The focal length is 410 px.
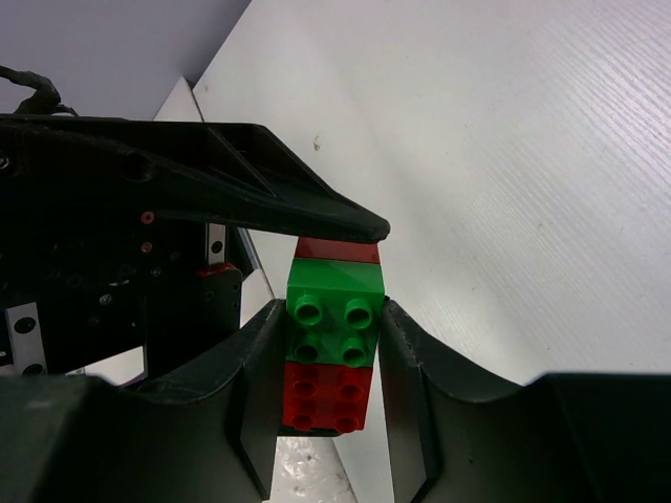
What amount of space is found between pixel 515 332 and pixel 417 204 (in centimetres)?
13.3

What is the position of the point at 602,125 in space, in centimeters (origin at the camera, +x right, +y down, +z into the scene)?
(18.7, -8.6, 28.2)

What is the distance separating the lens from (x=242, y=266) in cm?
50.4

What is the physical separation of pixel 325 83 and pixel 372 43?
6.7cm

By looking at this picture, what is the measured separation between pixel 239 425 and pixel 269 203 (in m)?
0.07

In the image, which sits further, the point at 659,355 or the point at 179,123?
the point at 659,355

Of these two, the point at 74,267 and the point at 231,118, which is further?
the point at 231,118

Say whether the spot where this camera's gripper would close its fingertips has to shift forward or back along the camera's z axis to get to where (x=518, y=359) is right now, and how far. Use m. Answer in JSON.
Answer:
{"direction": "forward", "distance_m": 0.147}

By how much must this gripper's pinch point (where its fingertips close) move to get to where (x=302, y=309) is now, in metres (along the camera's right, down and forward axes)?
(-0.010, -0.001, -0.014)

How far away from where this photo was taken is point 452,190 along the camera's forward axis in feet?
1.14

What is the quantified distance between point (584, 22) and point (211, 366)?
35.4 cm

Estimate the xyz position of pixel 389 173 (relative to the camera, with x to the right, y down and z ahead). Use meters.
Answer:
(0.054, -0.072, 0.390)

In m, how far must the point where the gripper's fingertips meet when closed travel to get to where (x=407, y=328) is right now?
0.04

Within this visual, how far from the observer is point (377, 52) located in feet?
1.37

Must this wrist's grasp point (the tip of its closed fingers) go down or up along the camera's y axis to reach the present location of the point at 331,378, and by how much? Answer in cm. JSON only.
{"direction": "down", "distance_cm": 2.4}

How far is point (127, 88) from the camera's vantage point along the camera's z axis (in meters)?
0.66

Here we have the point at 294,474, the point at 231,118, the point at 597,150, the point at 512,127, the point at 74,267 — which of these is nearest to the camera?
the point at 74,267

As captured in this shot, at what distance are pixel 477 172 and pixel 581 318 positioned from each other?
133 mm

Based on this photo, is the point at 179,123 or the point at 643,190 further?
the point at 643,190

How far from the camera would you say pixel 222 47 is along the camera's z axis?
2.015 feet

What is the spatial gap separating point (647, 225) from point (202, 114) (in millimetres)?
569

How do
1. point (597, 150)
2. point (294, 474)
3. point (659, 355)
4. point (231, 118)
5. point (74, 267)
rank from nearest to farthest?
point (74, 267) → point (659, 355) → point (597, 150) → point (294, 474) → point (231, 118)

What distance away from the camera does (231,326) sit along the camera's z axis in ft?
0.68

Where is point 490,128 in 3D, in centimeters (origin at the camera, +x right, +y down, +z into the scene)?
(12.8, -9.8, 33.3)

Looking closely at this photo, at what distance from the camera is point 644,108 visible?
0.878 ft

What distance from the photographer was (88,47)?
1.941 ft

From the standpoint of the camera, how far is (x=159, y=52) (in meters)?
0.64
